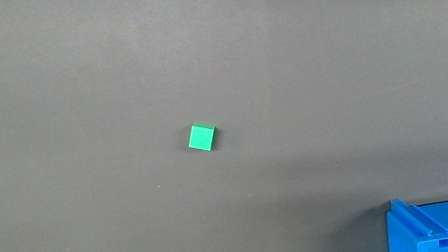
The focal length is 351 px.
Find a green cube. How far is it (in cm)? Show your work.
Position in the image: (201, 137)
Opposite edges: (199, 149), (204, 124)
Size in the image = √((204 - 199)² + (149 - 124)²) = 25 px
Real size ≈ 4.0 cm
Depth = focal length · real size / size in the image = 351 · 4.0 / 25 = 56.2 cm
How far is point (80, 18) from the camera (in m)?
0.55
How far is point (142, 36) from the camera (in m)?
0.56
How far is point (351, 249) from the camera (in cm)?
63.5
